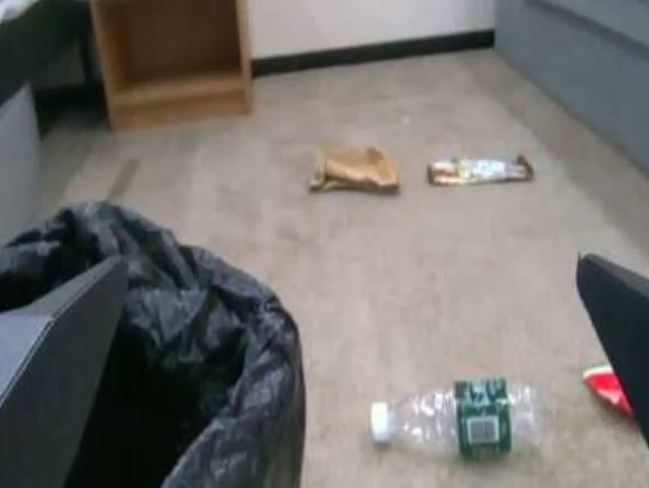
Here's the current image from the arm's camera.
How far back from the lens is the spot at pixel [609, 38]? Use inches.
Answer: 45.1
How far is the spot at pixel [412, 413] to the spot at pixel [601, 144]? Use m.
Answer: 0.849
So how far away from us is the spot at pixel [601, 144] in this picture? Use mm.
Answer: 1221
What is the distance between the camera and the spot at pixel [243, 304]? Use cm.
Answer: 31.4
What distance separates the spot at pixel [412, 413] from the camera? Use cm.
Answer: 61.4
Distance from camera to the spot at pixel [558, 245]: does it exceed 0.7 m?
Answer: Yes.
